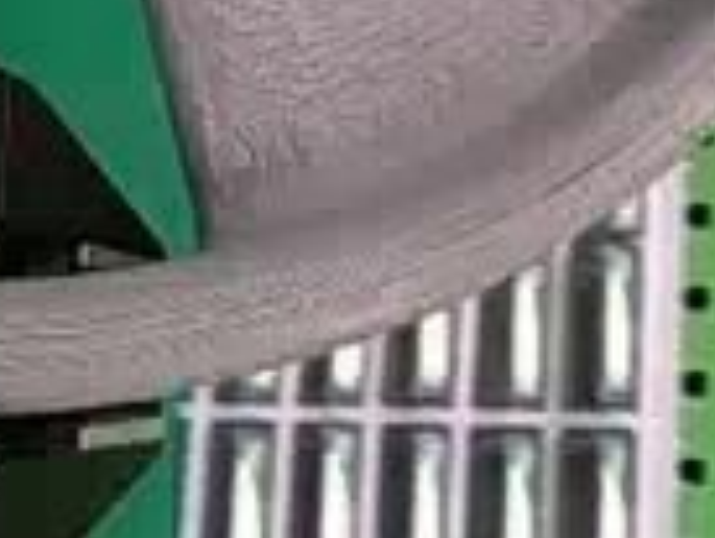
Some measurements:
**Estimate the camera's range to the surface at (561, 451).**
48.3cm

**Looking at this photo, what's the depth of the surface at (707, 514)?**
59.6cm

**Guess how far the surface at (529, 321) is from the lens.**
50.0cm

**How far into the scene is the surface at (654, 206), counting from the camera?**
49.1cm

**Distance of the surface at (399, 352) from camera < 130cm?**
yes

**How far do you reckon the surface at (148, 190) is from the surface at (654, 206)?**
22.0cm

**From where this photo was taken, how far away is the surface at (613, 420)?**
47.6cm

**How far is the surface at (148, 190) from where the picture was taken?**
52.3cm

